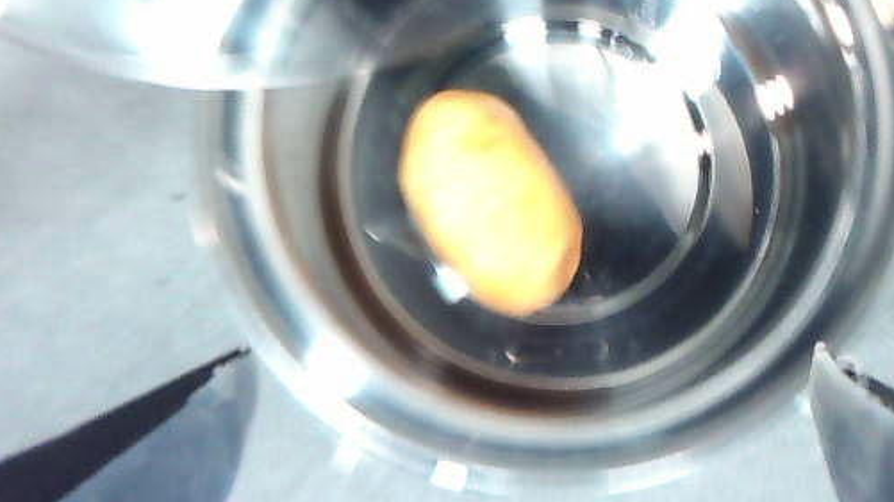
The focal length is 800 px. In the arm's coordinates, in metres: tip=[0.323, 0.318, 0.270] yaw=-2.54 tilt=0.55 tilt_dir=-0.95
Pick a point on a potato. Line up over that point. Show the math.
Potato: pixel (489, 225)
Spot straight below the gripper: (552, 365)
Offset right in the picture ≈ -0.023 m
Offset up in the picture ≈ 0.048 m
Picture right, in the arm's axes = (cos(yaw), sin(yaw)) = (cos(-2.54), sin(-2.54)) = (-0.824, -0.566)
Picture up, in the arm's axes = (-sin(yaw), cos(yaw)) = (0.566, -0.824)
Move = offset right × picture right + offset up × picture up = -0.023 × (-0.824, -0.566) + 0.048 × (0.566, -0.824) = (0.046, -0.027) m
Target = tip + move = (0.323, 0.318) + (0.046, -0.027) = (0.369, 0.291) m
Length of the move = √(0.046² + (-0.027)²) = 0.053 m
Lined up already (within 0.02 m)? 0.053 ≥ 0.02, so no
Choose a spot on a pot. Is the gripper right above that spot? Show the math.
Pot: pixel (860, 218)
Spot straight below the gripper: (552, 365)
Offset right in the picture ≈ 0.101 m
Offset up in the picture ≈ 0.050 m
Picture right, in the arm's axes = (cos(yaw), sin(yaw)) = (cos(-2.54), sin(-2.54)) = (-0.824, -0.566)
Picture up, in the arm's axes = (-sin(yaw), cos(yaw)) = (0.566, -0.824)
Move = offset right × picture right + offset up × picture up = 0.101 × (-0.824, -0.566) + 0.050 × (0.566, -0.824) = (-0.055, -0.098) m
Target = tip + move = (0.323, 0.318) + (-0.055, -0.098) = (0.268, 0.220) m
Length of the move = √((-0.055)² + (-0.098)²) = 0.112 m
Lined up (within 0.02 m)? 0.112 ≥ 0.02, so no
